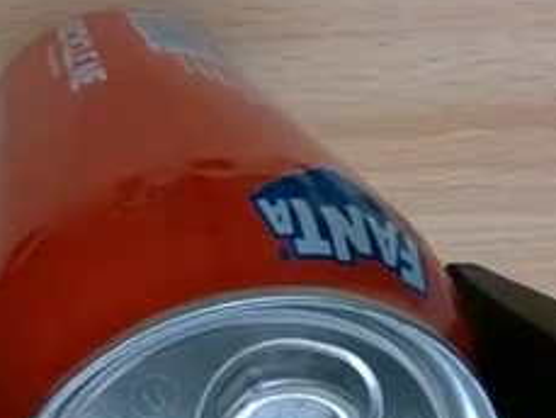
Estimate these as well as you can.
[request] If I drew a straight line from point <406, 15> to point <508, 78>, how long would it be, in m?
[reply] 0.034 m
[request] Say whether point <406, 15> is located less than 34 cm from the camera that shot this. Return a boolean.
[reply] True
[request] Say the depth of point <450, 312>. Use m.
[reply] 0.088 m
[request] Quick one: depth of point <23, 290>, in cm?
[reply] 7.9 cm
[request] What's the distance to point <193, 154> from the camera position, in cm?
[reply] 9.1 cm
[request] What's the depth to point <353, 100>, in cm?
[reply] 20.6 cm
